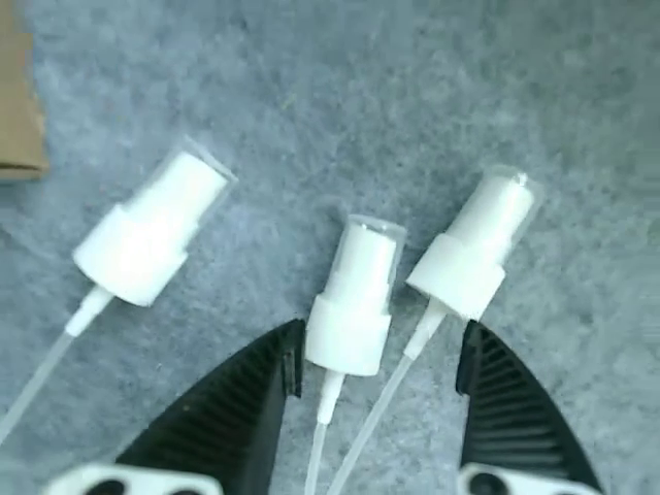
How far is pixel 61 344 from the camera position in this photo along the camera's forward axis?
0.438ft

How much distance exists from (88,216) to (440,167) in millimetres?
101

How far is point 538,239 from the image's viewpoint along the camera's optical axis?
143mm

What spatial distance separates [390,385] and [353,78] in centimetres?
9.2

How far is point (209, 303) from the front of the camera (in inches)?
5.36

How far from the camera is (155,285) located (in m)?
0.118

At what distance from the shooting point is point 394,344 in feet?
0.470

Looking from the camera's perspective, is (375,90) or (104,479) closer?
(104,479)

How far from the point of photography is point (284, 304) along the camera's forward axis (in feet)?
0.454

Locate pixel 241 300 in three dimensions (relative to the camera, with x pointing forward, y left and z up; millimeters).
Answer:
(137, 29, -16)

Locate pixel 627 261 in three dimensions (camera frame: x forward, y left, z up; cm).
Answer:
(14.7, -9.0, -0.4)

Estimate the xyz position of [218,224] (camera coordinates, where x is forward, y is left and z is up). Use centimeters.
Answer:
(13.3, 3.6, 0.7)

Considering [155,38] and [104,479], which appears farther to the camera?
[155,38]

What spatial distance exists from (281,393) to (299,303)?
0.035 meters

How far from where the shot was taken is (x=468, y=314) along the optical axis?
12.4cm

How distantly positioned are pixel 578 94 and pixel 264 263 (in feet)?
0.345

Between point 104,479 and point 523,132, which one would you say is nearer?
point 104,479

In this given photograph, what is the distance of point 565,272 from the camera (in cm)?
14.6

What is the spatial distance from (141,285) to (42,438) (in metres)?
0.064

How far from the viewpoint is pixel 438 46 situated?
133mm

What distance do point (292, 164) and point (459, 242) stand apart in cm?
5.2
